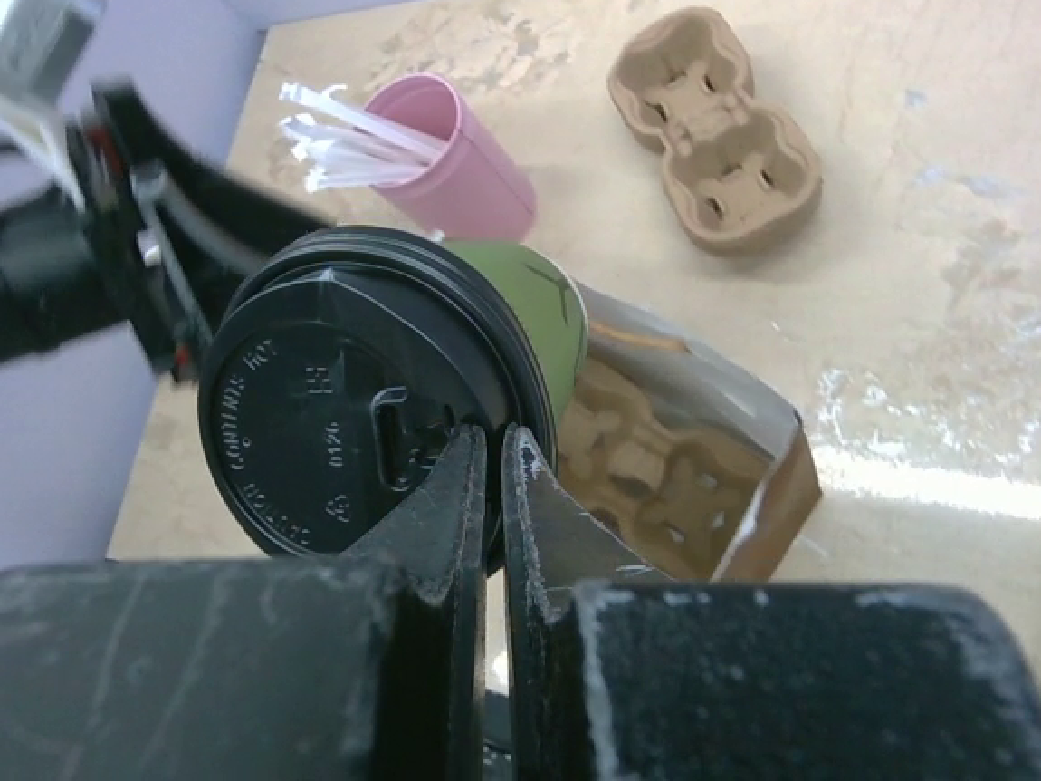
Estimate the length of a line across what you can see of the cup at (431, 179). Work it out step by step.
True size ≈ 9.7 cm
Opposite edges: (398, 206), (490, 132)
Size in the image = √((490 - 398)² + (206 - 132)²) = 118 px
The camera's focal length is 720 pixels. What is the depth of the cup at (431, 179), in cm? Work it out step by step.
Distance from the camera = focal length · true size / size in the image = 720 · 9.7 / 118 = 59.2 cm
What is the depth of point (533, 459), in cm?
12.0
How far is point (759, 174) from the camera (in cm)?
54.1
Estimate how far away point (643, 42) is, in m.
0.597
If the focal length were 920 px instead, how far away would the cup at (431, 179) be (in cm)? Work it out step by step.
Distance from the camera = focal length · true size / size in the image = 920 · 9.7 / 118 = 75.6 cm
